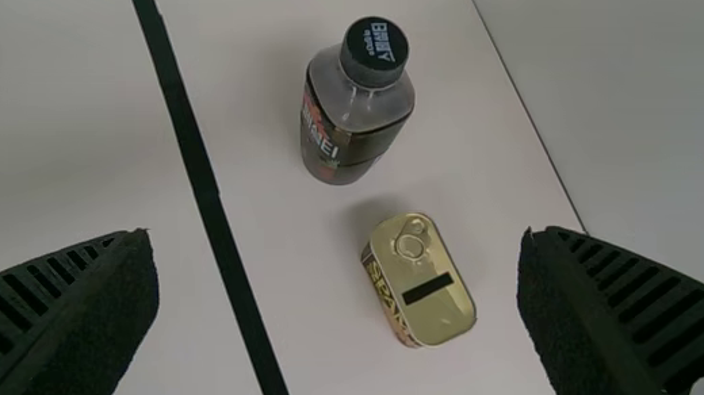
- Looking at the picture, what's the actual width of the tin at pixel <419, 280> (centimetres)? Reply in plain English.
- It's about 6.4 cm across.
- How long is the tin at pixel <419, 280> (centimetres)? Reply in plain English.
- Around 9.9 cm, longest side.
- the depth at the tin at pixel <419, 280> (centimetres)? Reply in plain English.
- 39.9 cm.
